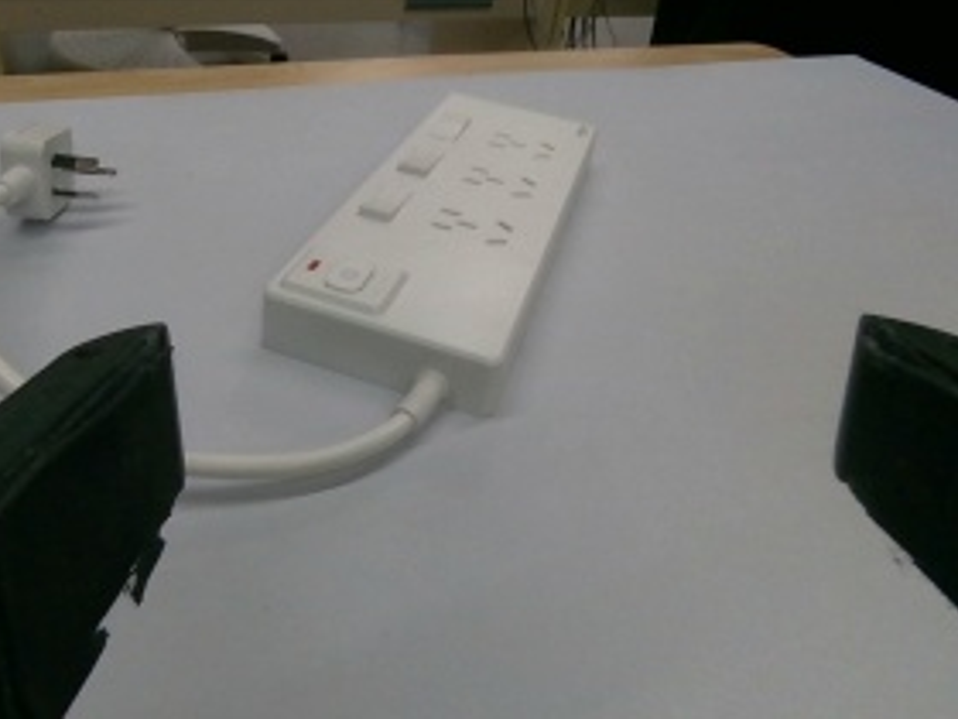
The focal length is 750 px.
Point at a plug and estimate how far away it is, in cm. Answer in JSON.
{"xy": [39, 166], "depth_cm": 29.6}
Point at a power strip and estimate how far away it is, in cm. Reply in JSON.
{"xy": [398, 299], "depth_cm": 26.0}
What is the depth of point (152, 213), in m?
0.332
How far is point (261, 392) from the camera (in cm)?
25.1
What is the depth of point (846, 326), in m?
0.321
